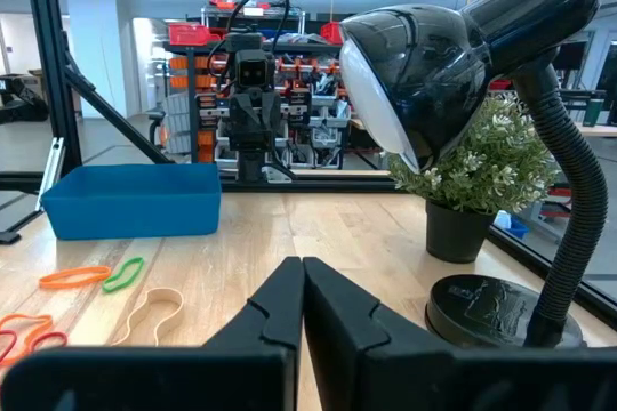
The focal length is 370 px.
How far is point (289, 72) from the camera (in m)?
2.253
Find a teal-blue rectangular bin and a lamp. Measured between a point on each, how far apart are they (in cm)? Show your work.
Teal-blue rectangular bin: at (130, 200), depth ~ 51.1 cm
Lamp: at (425, 53), depth ~ 24.4 cm
Gap in the image plane ~ 30.6 cm
Depth gap = 51.1 - 24.4 = 26.7 cm
Total distance = sqrt(gap in the image plane**2 + depth gap**2) = sqrt(30.6**2 + 26.7**2) = 40.6 cm
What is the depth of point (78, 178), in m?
0.625
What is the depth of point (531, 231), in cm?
263.1
